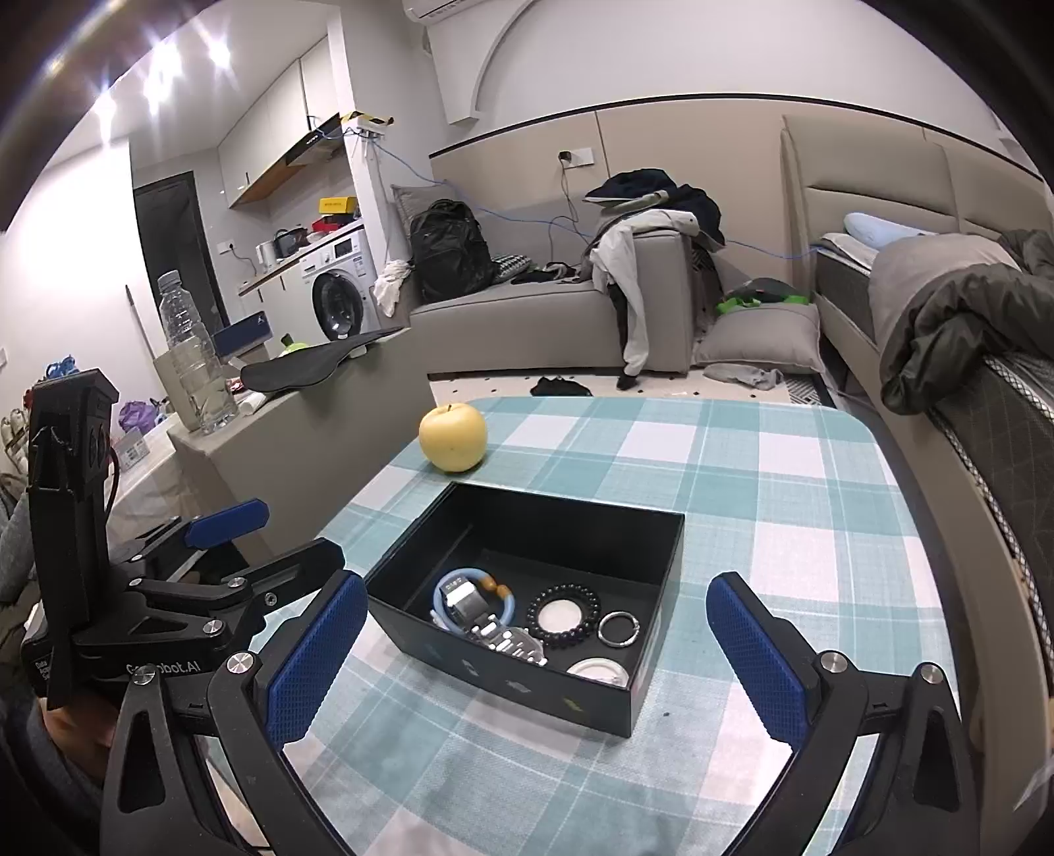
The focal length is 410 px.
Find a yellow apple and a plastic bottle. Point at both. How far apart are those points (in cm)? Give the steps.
Yellow apple: at (452, 432), depth ~ 41.2 cm
Plastic bottle: at (210, 376), depth ~ 37.7 cm
Gap across the image ~ 33.1 cm
Depth gap = 41.2 - 37.7 = 3.5 cm
Total distance = sqrt(gap across the image**2 + depth gap**2) = sqrt(33.1**2 + 3.5**2) = 33.3 cm
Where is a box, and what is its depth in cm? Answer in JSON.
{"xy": [532, 542], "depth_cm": 30.3}
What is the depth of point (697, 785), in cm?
14.9
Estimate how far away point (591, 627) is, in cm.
25.0
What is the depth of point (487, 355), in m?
1.610
